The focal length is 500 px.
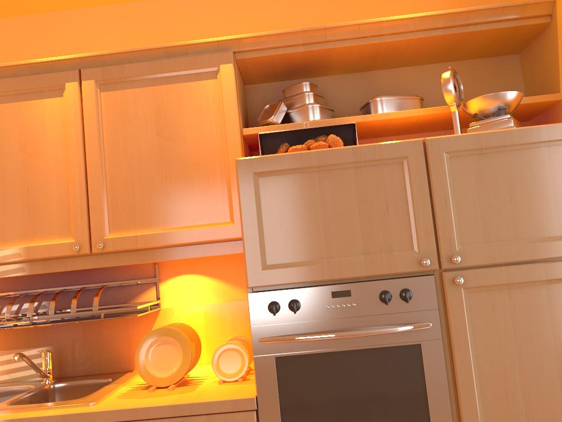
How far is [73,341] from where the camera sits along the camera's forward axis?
7.14ft

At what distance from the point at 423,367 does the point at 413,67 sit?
51.5 inches

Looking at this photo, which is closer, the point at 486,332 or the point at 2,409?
the point at 486,332

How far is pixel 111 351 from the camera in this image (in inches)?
85.2

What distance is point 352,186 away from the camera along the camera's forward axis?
62.3 inches

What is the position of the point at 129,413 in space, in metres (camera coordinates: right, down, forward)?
(-0.46, 0.62, 1.55)

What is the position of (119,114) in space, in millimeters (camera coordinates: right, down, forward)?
(-615, -367, 1930)

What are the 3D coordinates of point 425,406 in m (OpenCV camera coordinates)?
(0.43, 0.58, 1.50)

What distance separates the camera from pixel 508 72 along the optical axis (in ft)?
7.16

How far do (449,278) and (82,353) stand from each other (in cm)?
156

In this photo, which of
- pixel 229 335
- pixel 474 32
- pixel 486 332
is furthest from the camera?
pixel 229 335

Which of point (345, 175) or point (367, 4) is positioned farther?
point (367, 4)

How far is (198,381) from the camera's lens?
183 centimetres

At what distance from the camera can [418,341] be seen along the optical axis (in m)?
1.52

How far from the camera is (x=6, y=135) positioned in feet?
6.39

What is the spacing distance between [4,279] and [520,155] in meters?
2.12

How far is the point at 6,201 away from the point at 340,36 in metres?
1.42

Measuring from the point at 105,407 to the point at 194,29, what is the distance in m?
1.60

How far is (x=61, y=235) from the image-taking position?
1896 mm

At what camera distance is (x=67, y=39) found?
2314 millimetres

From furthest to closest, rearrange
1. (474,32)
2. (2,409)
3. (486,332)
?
(474,32) → (2,409) → (486,332)

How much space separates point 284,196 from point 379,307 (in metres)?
0.45

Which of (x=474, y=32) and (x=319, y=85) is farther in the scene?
(x=319, y=85)
